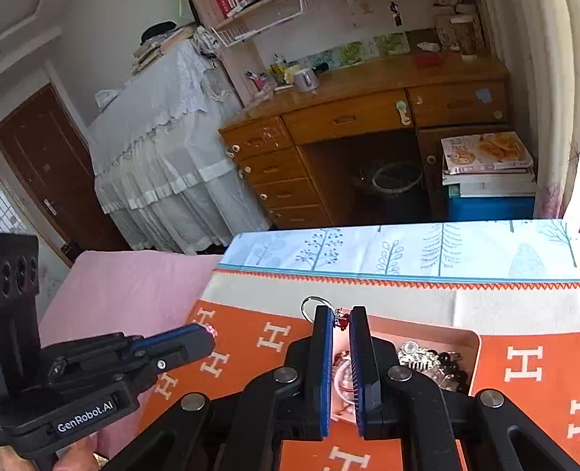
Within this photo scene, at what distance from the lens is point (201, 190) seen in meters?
1.506

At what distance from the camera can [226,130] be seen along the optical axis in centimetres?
127.6

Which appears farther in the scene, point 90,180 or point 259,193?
point 90,180

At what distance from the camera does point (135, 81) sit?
1.452 meters

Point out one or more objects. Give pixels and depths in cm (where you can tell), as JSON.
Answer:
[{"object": "small ring", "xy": [313, 306]}, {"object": "desk", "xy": [374, 104], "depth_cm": 92.9}, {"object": "pink tray", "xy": [473, 342], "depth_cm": 25.8}]

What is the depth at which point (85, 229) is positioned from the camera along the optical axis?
101.16 inches

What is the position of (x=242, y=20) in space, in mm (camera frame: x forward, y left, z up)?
(1195, 283, 1069)

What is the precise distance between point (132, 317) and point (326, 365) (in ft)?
3.304

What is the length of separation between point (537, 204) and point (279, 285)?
2.032ft

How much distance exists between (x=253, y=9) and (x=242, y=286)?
1.214 m

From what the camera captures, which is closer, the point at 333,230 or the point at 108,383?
the point at 108,383

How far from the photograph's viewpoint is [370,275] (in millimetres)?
434

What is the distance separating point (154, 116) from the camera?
1.418 metres

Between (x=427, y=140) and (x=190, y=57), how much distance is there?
115.1 centimetres

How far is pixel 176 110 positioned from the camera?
51.83 inches

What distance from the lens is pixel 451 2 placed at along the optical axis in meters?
0.826

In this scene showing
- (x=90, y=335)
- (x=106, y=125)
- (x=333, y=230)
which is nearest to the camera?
(x=333, y=230)

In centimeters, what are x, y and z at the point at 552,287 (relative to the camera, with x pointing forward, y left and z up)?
(26.7, -33.3, -6.6)
